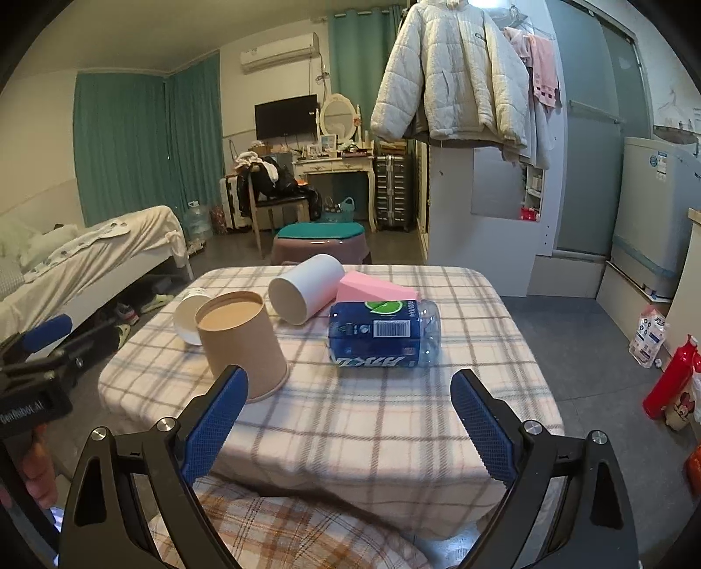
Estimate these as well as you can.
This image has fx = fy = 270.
If the camera may only move in a straight line, which of the brown paper cup @ 235,324 or the white cup @ 305,289 is the shorter trip to bump? Answer: the brown paper cup
Towing the brown paper cup @ 235,324 and the white cup @ 305,289 away from the lens together, is the brown paper cup @ 235,324 the trailing one? Answer: yes
